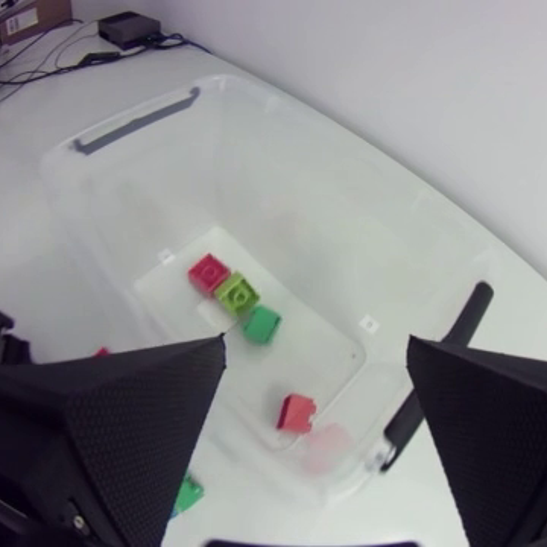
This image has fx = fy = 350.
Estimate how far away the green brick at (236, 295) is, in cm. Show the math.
Real size ≈ 3.6 cm
Endpoints: (224, 280), (248, 310)
Size in pixels = √((248 - 224)² + (310 - 280)²) = 38 px
Distance from the camera = focal length · real size / size in pixels = 350 · 3.6 / 38 = 33.2 cm
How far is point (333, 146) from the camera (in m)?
0.24
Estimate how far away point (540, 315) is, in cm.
40.8
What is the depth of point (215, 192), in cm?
35.6
